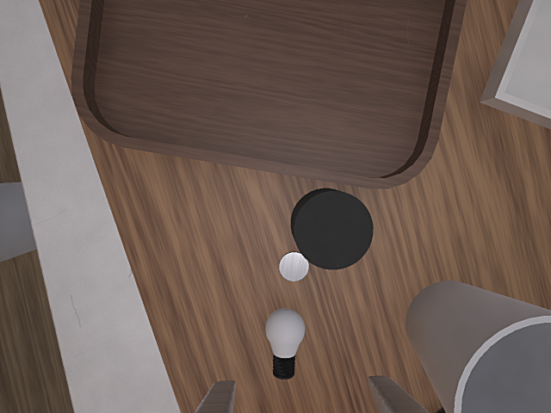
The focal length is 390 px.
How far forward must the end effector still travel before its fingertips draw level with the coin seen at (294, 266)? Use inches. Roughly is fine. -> Around 5 inches.
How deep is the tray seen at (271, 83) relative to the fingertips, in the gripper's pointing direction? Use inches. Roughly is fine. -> Around 5 inches.
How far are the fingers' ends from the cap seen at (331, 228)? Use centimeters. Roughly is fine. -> Around 10 centimeters.
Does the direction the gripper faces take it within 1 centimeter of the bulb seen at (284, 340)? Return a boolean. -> False
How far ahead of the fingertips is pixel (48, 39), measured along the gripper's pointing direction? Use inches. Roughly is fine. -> Around 5 inches.
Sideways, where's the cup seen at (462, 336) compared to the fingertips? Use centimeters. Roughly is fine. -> Right 8 centimeters.
